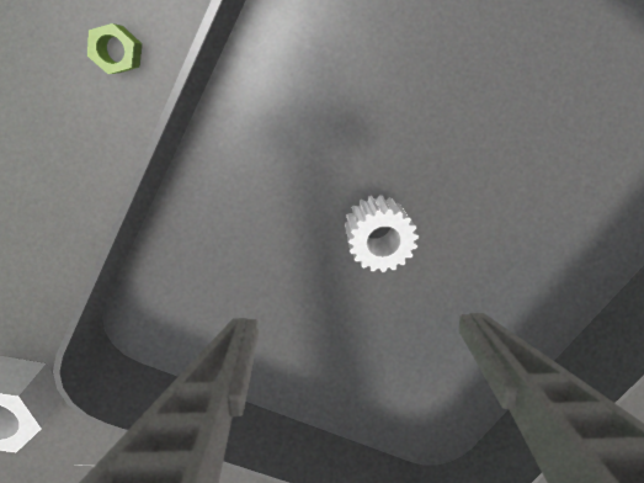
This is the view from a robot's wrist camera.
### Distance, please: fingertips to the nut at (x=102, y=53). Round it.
5 inches

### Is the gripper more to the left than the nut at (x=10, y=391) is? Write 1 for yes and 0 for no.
0

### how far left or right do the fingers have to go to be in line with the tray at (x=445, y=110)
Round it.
2 inches right

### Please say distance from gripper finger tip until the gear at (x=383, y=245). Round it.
4 inches

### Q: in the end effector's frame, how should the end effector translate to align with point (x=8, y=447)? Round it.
6 inches left, then 5 inches down

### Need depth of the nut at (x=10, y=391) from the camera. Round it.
7 inches

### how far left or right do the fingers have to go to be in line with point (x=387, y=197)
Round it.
1 inch right

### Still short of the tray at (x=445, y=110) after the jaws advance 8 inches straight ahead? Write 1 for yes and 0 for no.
0

